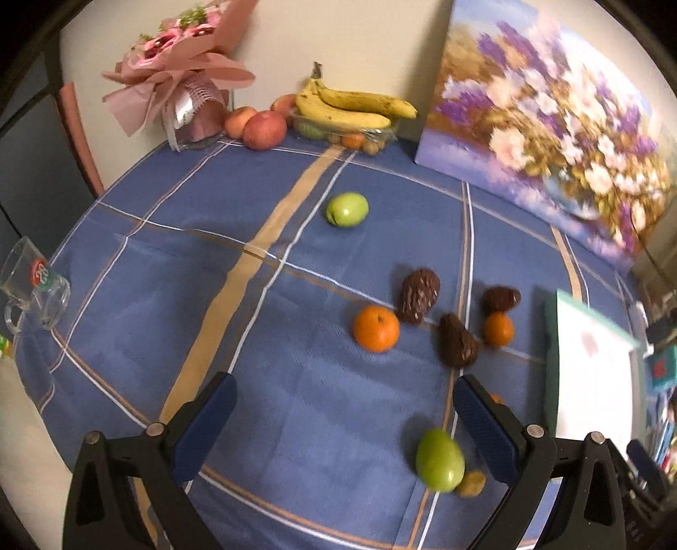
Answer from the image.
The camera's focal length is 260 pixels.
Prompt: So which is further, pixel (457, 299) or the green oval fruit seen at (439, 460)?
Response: pixel (457, 299)

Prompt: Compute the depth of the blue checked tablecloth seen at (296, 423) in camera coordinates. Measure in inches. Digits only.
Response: 7.3

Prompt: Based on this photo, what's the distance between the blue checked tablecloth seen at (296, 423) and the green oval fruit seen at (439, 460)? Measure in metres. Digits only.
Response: 0.113

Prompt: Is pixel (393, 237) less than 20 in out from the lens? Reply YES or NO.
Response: YES

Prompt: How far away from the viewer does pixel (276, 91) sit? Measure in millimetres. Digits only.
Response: 401

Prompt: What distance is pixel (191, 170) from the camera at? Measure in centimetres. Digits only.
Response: 34.3

